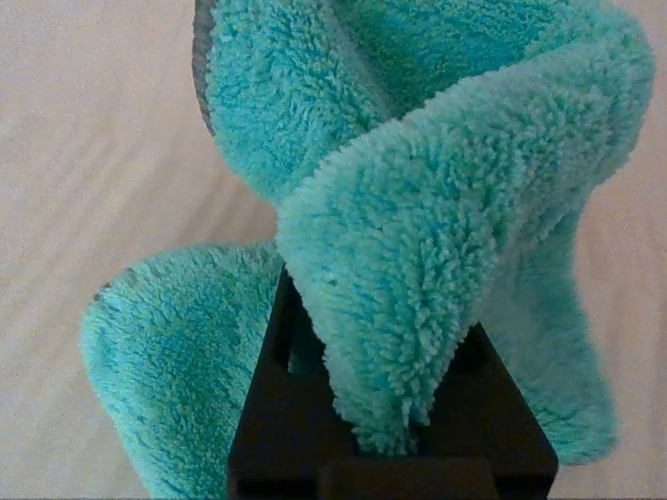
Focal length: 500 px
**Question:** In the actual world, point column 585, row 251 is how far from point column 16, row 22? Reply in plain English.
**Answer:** Around 24 centimetres.

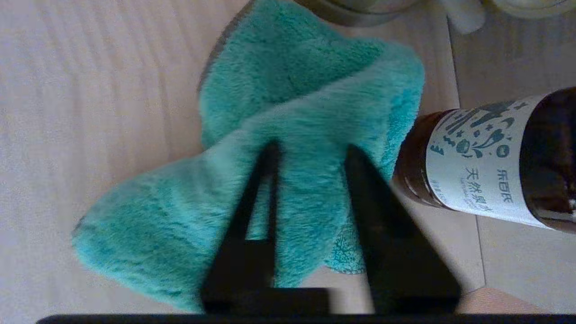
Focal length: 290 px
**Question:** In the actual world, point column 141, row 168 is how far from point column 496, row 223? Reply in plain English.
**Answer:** Around 25 centimetres.

